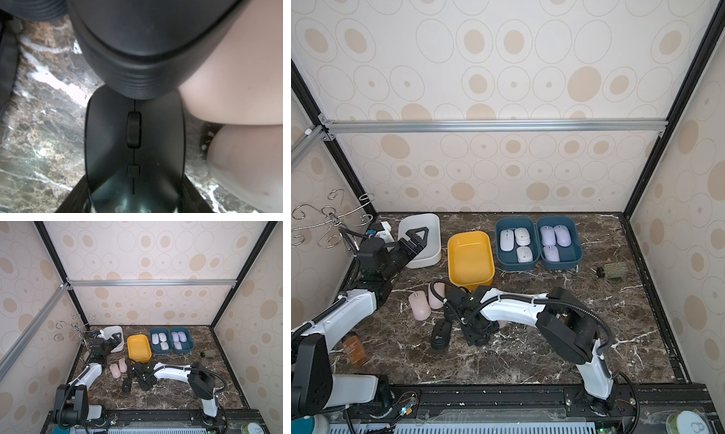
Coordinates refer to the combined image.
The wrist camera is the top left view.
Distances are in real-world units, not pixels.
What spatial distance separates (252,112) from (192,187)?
0.049 m

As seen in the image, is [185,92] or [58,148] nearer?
[185,92]

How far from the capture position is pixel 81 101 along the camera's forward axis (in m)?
0.088

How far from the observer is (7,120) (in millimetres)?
94

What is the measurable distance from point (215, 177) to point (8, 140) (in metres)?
0.153

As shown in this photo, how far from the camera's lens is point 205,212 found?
67 millimetres

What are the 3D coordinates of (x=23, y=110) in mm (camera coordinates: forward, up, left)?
(91, -2, 83)

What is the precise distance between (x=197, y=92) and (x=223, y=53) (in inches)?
0.75

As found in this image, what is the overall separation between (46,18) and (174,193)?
0.337 feet

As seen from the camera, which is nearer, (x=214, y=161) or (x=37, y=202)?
(x=214, y=161)

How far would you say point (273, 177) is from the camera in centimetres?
6.9

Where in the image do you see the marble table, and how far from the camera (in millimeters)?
(35, 151), 104 millimeters

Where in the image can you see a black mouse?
[109,143]

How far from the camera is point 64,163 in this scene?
0.108m

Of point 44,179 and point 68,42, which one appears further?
point 44,179

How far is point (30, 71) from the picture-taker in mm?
81

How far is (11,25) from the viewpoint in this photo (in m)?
0.072

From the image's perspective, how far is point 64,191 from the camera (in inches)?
4.70

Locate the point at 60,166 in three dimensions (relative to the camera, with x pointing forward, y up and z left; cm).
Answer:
(10.9, -4.5, 6.7)
